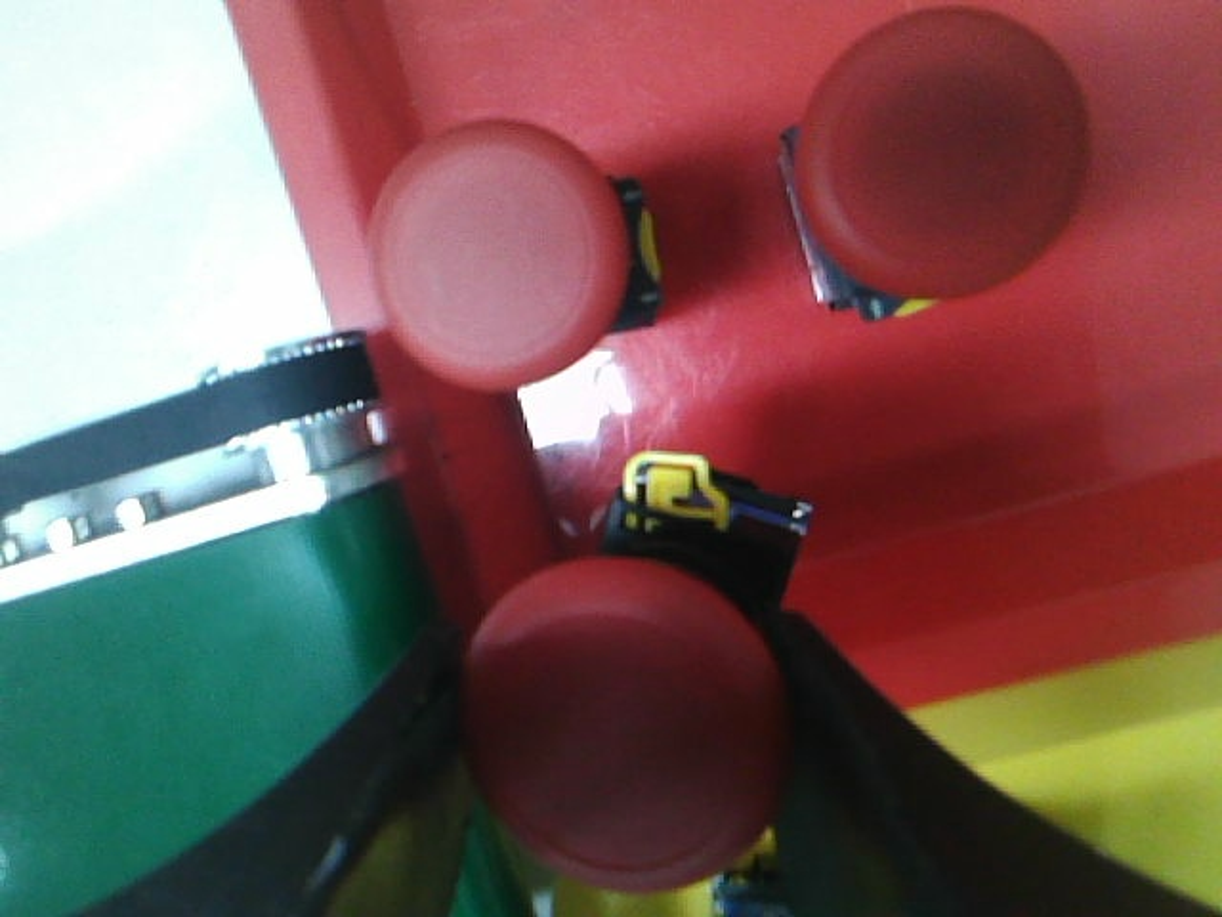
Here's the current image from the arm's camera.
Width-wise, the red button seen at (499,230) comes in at 0.037 metres.
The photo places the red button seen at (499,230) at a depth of 0.133 metres.
